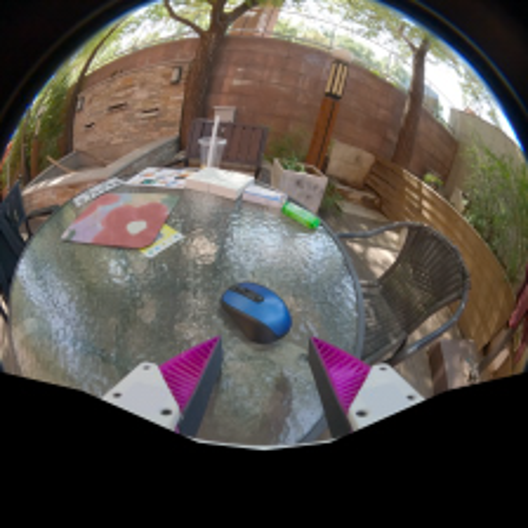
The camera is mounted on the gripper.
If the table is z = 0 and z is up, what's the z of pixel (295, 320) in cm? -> It's 0.0 centimeters up.
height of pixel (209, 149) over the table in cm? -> Its height is 8.7 centimeters.
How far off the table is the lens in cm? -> It's 21.9 centimeters up.
